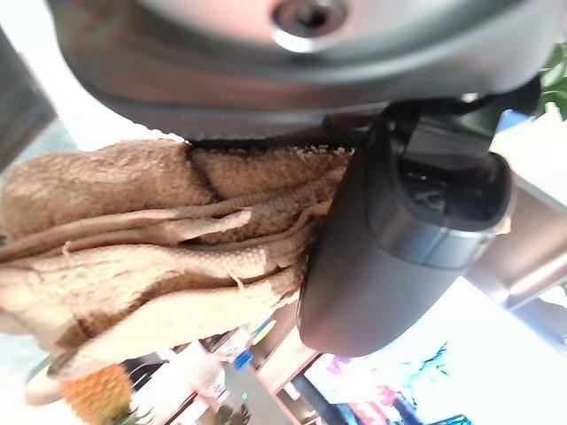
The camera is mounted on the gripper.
Compute the depth of the point at [272, 259] in camera coordinates. (in millimeters)
82 millimeters
Tell me the distance between the camera and the point at [353, 307]. (in millimeters)
82 millimeters
The point at [392, 222] — depth? (in millimeters)
64 millimeters
The point at [384, 282] to the point at [272, 259], how far? (in millimeters)
33 millimeters
At what distance from the camera does the point at [269, 125] appear? (in millimeters)
70 millimeters
Checking: how far is the point at [392, 222] from the point at [269, 125]? (in millimeters)
40 millimeters
